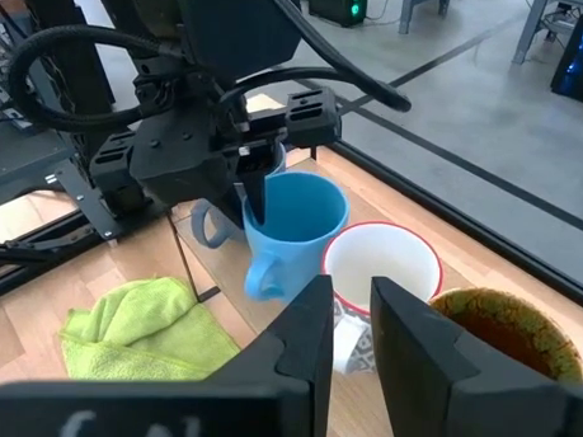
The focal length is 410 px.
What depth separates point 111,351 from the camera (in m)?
0.483

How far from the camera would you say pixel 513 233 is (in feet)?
5.913

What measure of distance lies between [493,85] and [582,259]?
5.206 ft

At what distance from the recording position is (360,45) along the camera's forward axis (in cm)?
327.7

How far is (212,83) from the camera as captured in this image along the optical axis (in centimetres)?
25.3

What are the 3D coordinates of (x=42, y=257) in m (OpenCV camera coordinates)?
(-0.347, 0.054, 0.597)

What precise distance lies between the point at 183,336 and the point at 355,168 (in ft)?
1.374

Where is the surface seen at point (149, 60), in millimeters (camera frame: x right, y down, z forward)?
(-84, -94, 250)

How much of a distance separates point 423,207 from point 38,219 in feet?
2.060

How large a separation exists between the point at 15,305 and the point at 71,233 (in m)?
0.121

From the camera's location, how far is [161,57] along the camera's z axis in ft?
0.809

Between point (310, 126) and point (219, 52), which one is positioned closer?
point (219, 52)

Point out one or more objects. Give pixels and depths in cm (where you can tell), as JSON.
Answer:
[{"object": "brown mug", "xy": [504, 336], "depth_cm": 26.5}, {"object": "patterned white mug", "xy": [382, 269]}]

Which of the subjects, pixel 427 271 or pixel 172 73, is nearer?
pixel 172 73

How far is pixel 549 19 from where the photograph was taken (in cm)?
312.5

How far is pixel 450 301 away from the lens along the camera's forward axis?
0.261m

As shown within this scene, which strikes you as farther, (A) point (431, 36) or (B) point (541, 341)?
(A) point (431, 36)

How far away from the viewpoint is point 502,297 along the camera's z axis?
0.843 ft
